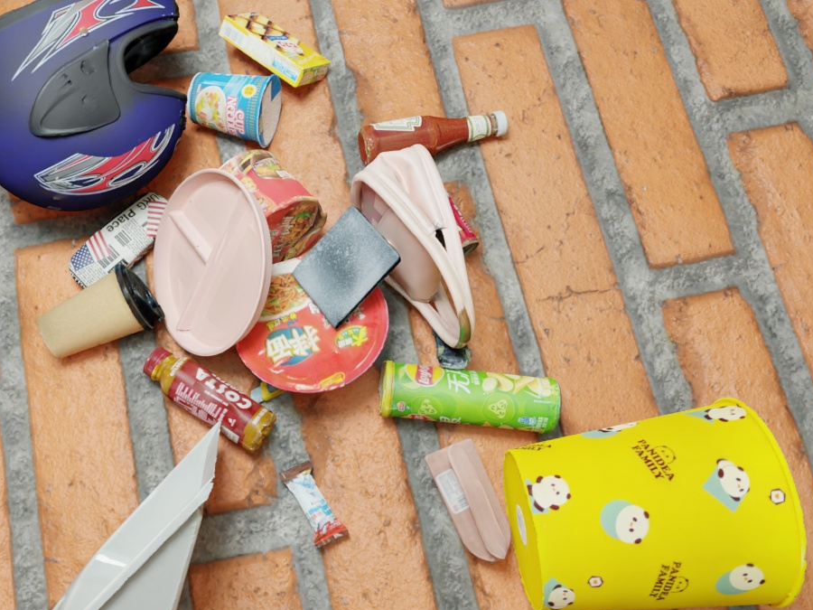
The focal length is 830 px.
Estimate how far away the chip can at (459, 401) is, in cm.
102.9
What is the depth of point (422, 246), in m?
0.958
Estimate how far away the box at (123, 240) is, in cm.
110.7
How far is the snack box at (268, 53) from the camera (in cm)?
116.6
